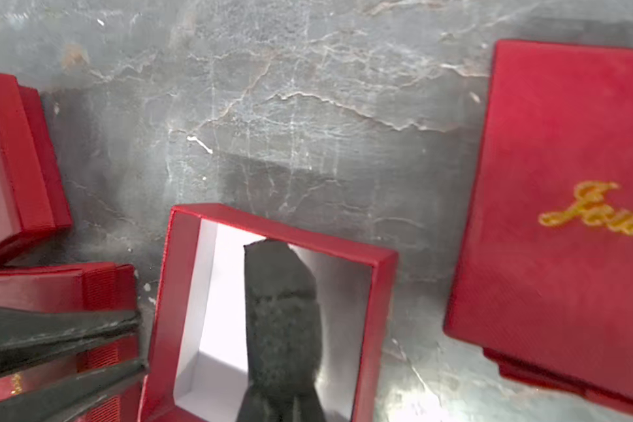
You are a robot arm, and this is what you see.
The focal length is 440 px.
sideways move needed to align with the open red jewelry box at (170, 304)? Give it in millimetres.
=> 43 mm left.
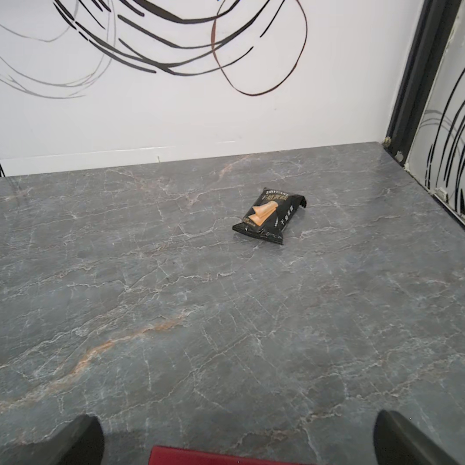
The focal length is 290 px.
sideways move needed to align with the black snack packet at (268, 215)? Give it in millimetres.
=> 28 mm right.
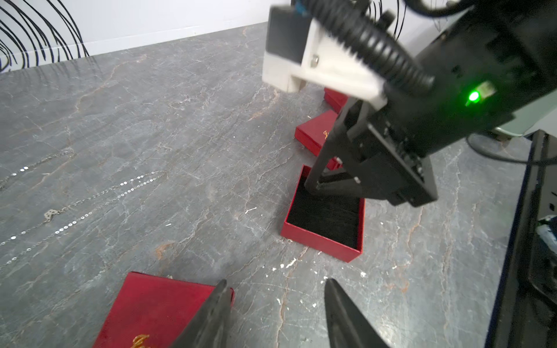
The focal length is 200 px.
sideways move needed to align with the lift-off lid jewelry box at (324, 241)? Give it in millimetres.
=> 49 mm right.
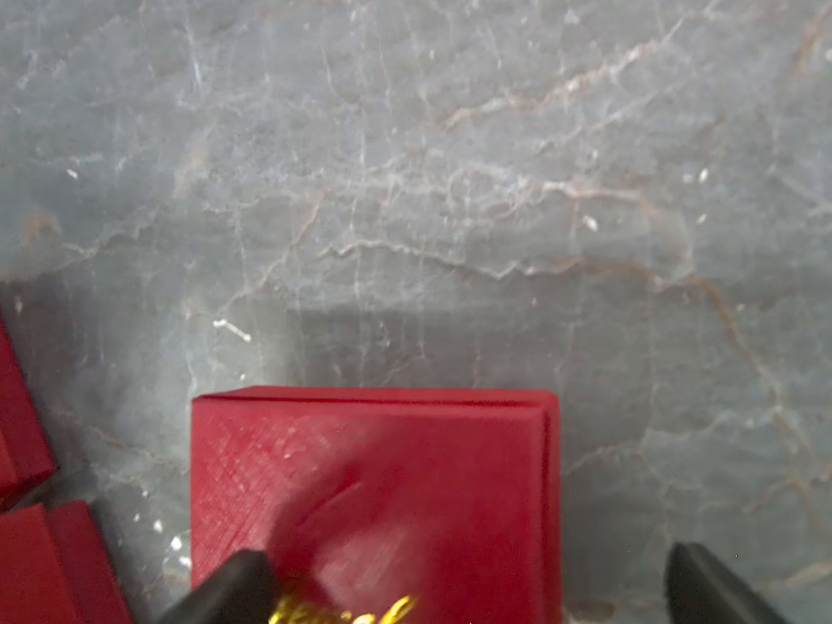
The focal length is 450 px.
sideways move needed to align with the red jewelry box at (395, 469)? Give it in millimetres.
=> 15 mm left.
